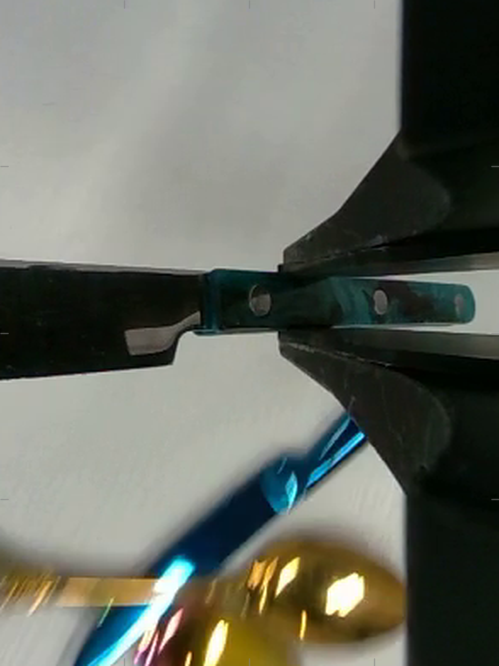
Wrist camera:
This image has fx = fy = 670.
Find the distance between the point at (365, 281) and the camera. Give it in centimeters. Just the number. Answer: 13.9
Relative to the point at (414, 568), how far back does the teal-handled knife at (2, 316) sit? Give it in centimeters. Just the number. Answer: 5.7
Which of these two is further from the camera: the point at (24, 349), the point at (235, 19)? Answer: point at (235, 19)
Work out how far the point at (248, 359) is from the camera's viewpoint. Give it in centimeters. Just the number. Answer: 27.0
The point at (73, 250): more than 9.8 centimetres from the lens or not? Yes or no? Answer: yes
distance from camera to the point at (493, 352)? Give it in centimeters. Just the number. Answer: 8.7
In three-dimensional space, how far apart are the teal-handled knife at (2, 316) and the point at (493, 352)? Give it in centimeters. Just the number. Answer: 6.6
